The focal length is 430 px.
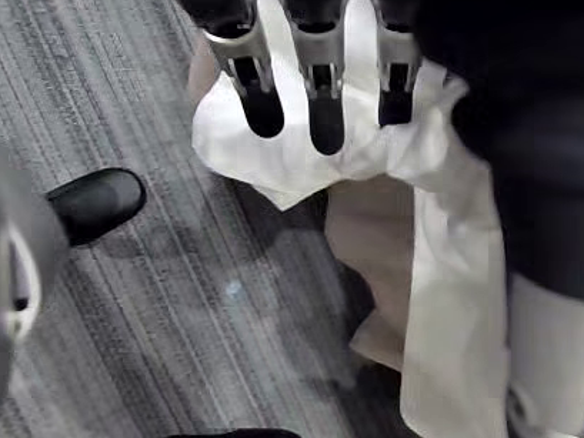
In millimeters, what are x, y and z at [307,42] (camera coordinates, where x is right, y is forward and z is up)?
(5, 135, 55)

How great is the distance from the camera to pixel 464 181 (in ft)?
0.64

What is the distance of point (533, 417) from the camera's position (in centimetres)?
9.7

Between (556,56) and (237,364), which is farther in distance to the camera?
(237,364)

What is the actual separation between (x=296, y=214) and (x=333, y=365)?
0.24 m

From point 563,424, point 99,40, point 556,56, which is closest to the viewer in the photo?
point 556,56

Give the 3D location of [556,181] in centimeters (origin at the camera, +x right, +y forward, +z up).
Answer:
(3.7, 5.5, 0.5)

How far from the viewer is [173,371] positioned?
2.056 feet

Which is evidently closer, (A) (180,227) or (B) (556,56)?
(B) (556,56)

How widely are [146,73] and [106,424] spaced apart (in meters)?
0.46

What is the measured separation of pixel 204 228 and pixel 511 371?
21.67 inches

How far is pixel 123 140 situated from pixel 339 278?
347 mm

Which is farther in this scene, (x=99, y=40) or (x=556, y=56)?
(x=99, y=40)

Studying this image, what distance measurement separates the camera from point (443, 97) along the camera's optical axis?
160mm

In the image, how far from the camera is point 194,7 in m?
0.10

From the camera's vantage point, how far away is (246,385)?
25.32 inches

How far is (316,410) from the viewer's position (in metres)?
0.66

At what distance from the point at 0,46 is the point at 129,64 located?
0.14 meters

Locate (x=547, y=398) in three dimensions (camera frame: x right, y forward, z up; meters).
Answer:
(0.055, 0.088, -0.039)

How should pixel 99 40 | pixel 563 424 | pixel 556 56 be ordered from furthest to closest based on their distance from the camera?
1. pixel 99 40
2. pixel 563 424
3. pixel 556 56

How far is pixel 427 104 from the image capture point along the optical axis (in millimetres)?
183

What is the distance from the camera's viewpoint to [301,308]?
2.128ft

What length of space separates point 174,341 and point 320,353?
0.20 metres
